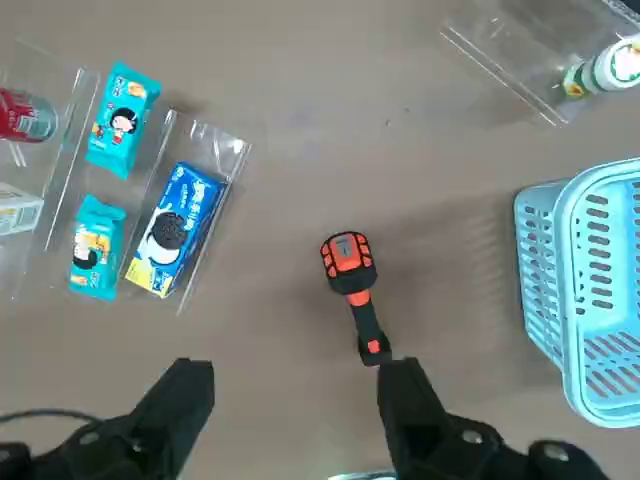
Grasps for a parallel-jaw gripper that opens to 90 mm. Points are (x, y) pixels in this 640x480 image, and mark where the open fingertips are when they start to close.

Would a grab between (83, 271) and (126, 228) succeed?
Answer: No

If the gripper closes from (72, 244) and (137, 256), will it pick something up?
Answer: Yes

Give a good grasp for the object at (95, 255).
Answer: [[72, 245], [135, 262]]

